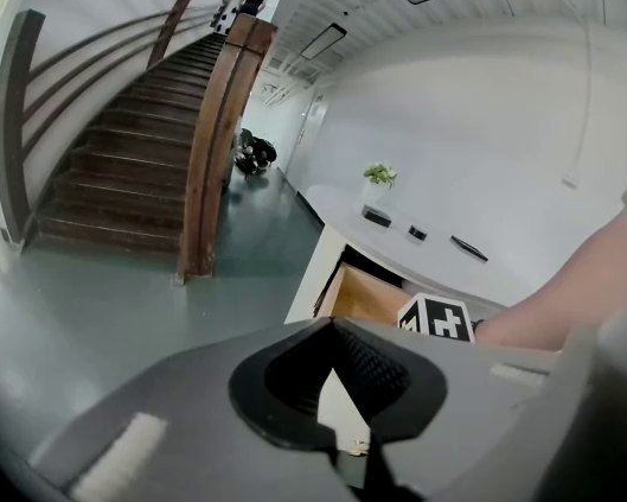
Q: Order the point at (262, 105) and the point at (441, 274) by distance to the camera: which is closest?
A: point at (441, 274)
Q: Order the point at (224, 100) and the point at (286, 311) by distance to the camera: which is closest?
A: point at (224, 100)
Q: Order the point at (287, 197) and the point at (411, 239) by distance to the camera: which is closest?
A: point at (411, 239)
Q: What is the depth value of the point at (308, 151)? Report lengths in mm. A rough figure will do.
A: 2829
